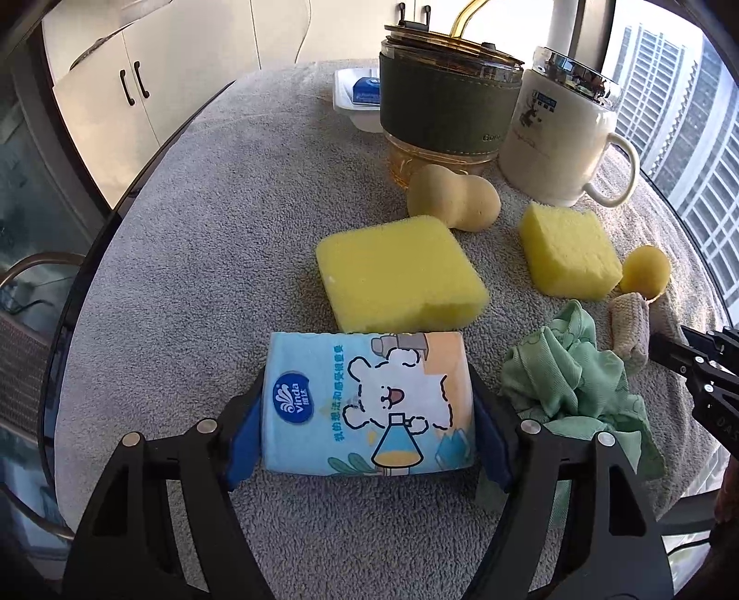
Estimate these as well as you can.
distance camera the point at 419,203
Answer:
about 5.9 in
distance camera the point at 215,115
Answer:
about 11.9 in
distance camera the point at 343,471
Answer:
about 3.1 in
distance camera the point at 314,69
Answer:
about 16.0 in
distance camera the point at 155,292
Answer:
about 5.7 in
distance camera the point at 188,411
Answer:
about 4.3 in
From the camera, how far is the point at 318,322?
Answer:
about 5.3 in
